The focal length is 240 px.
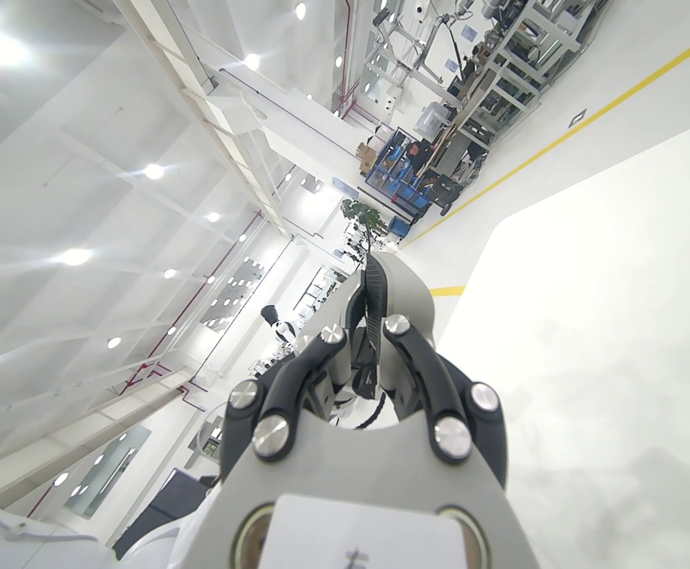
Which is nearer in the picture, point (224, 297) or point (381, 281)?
point (381, 281)

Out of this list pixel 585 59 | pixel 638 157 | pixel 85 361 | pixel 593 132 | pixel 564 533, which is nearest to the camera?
pixel 564 533

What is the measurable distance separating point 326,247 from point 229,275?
2810 mm

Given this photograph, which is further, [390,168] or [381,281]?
[390,168]

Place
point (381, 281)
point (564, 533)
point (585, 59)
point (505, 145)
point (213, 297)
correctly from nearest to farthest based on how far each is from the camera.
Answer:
1. point (381, 281)
2. point (564, 533)
3. point (585, 59)
4. point (505, 145)
5. point (213, 297)

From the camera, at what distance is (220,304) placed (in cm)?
658.9

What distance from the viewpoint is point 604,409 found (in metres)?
0.26

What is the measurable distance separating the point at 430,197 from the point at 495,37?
2.19 metres

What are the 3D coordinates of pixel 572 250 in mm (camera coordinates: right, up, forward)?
(368, 29, 427)

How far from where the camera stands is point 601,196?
44.1cm

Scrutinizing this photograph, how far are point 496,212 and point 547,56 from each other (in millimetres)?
2410

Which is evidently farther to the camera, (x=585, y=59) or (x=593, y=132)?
(x=585, y=59)

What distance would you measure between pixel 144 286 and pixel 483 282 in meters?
6.24

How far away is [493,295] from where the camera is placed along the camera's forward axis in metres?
0.55

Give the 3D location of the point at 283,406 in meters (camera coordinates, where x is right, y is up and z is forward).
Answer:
(-0.022, -0.038, 0.064)

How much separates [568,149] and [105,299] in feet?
21.96

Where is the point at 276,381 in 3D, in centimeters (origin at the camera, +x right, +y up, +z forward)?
(-2.7, -3.4, 7.2)

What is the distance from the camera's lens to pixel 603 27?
8.427 ft

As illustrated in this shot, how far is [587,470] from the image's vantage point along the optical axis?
9.69 inches

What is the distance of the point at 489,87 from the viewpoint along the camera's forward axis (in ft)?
10.28

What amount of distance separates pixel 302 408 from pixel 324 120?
498.1cm

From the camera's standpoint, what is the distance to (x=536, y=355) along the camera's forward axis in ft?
1.21

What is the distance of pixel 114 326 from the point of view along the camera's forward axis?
4.57m
